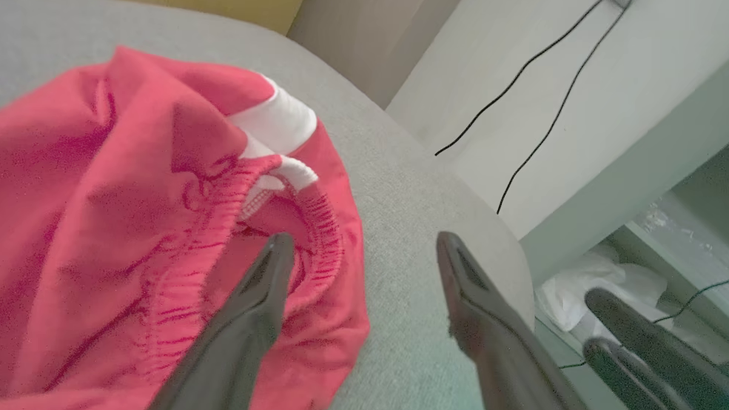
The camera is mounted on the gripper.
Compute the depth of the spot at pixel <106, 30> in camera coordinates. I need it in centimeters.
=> 26.9 centimeters
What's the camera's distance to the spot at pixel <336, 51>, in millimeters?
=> 688 millimeters
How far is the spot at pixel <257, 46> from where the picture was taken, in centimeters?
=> 42.6 centimeters
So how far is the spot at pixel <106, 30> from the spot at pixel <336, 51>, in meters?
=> 0.470 meters
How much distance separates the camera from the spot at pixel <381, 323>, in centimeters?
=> 20.5 centimeters
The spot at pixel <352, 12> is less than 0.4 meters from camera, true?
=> no
